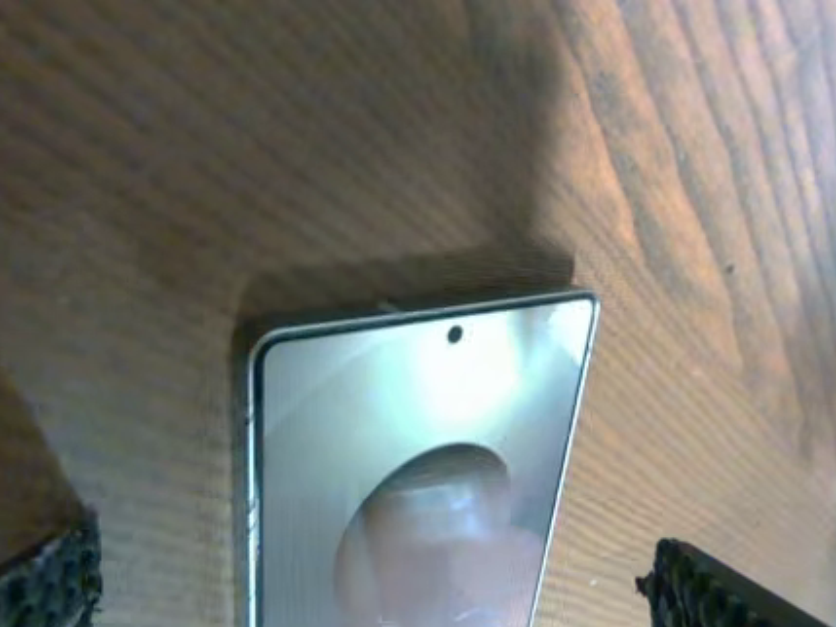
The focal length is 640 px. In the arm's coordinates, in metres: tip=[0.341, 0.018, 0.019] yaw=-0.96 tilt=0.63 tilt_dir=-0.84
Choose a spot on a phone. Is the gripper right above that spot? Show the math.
Phone: at (412, 509)
Where the gripper would land: (309, 503)
Offset right in the picture ~ 0.022 m
Offset up in the picture ~ -0.009 m
Picture right, in the arm's axes = (cos(yaw), sin(yaw)) = (cos(-0.96), sin(-0.96)) = (0.574, -0.819)
Picture up, in the arm's axes = (-sin(yaw), cos(yaw)) = (0.819, 0.574)
Move = offset right * picture right + offset up * picture up = 0.022 * (0.574, -0.819) + (-0.009) * (0.819, 0.574) = (0.005, -0.023) m
New position = tip + move = (0.341, 0.018) + (0.005, -0.023) = (0.346, -0.005) m
Length of the move = sqrt(0.005**2 + (-0.023)**2) = 0.024 m
Lined up (within 0.02 m)? 0.024 >= 0.02, so no
